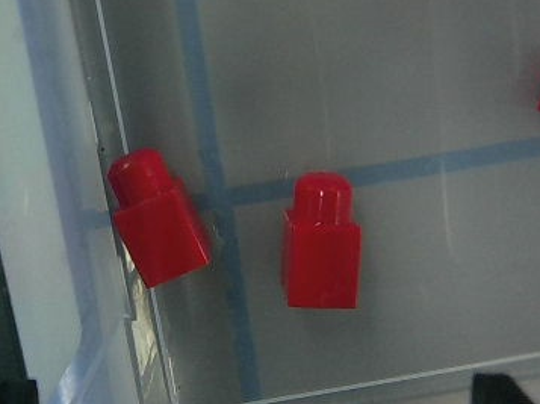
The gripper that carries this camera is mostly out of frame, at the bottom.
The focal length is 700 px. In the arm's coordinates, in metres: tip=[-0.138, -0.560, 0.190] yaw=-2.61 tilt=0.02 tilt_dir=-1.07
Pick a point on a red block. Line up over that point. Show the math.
Red block: pixel (321, 247)
Where the gripper would land: (224, 222)
Error right in the picture ≈ 0.041 m
Error up in the picture ≈ -0.003 m
Picture right, in the arm's axes = (cos(yaw), sin(yaw)) = (cos(-2.61), sin(-2.61)) = (-0.862, -0.507)
Picture up, in the arm's axes = (-sin(yaw), cos(yaw)) = (0.507, -0.862)
Move = error right × picture right + error up × picture up = 0.041 × (-0.862, -0.507) + (-0.003) × (0.507, -0.862) = (-0.037, -0.018) m
Target = tip + move = (-0.138, -0.560) + (-0.037, -0.018) = (-0.175, -0.578) m
Distance to move = √((-0.037)² + (-0.018)²) = 0.041 m
Lined up before moving (within 0.02 m)? 0.041 ≥ 0.02, so no
